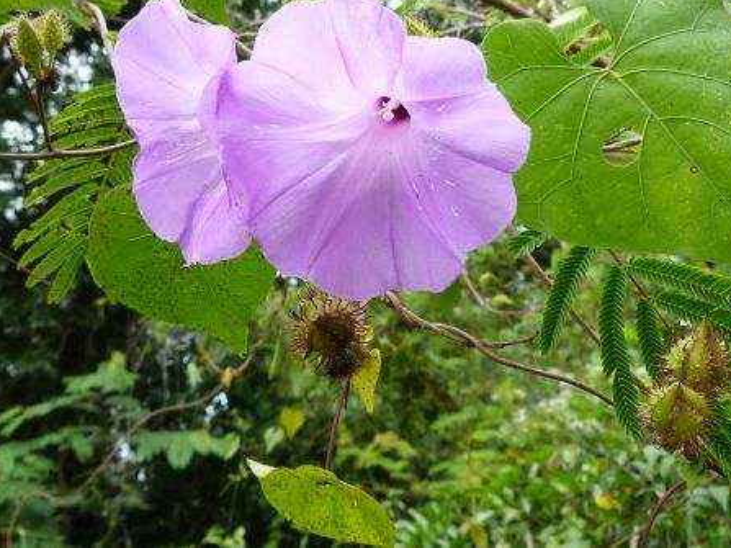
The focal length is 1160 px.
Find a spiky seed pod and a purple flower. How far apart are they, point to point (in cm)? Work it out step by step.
Spiky seed pod: at (329, 332), depth ≈ 27.8 cm
Purple flower: at (365, 148), depth ≈ 24.6 cm
Offset in the image plane ≈ 4.6 cm
Depth offset = 27.8 - 24.6 = 3.2 cm
Straight-line distance = √(offset in the image plane² + depth offset²) = √(4.6² + 3.2²) = 5.6 cm
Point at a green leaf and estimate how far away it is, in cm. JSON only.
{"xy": [663, 103], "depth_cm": 24.6}
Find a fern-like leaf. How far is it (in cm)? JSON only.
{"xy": [71, 190], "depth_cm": 35.4}
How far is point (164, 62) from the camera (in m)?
0.257
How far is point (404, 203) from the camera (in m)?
0.243
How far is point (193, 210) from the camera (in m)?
0.264
